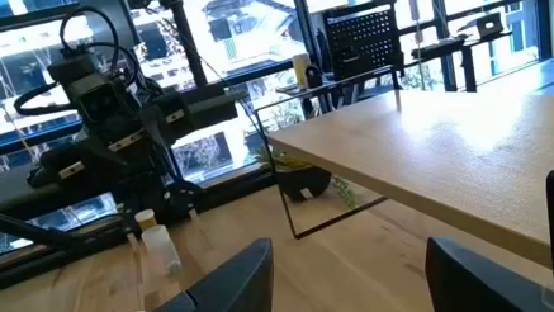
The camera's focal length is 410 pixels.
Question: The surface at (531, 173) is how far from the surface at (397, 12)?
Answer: 94.9 inches

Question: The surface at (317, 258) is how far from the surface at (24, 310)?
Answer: 16.1 inches

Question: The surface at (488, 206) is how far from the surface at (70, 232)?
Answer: 28.4 inches

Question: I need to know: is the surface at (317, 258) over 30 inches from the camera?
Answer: Nope

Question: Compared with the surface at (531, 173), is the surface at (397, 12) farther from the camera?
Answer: Yep

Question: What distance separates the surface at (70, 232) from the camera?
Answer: 29.1 inches

